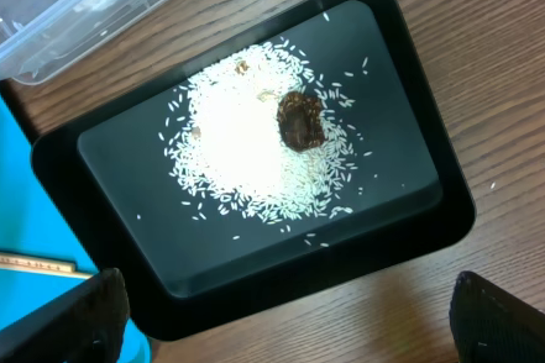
What side-to-side motion aligns the claw with the black tray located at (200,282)? A rough figure will do.
Answer:
8 cm left.
Tool tip moves 9.8 cm along its heading. Still short of the black tray afterwards? Yes or no?
Answer:
yes
